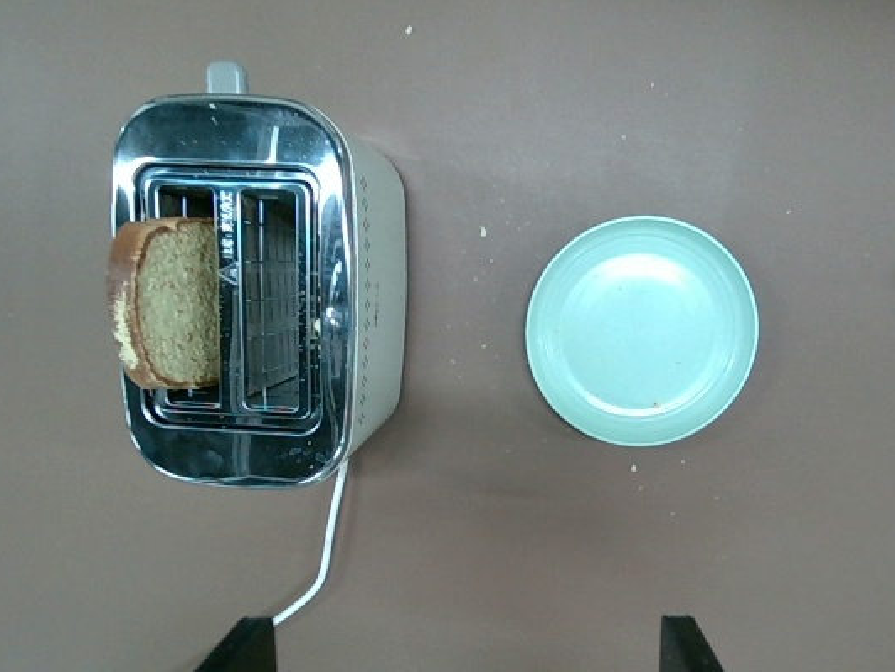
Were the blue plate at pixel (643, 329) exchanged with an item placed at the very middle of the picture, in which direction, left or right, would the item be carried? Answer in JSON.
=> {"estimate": "right"}
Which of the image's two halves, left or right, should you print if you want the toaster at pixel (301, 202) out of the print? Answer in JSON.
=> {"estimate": "right"}
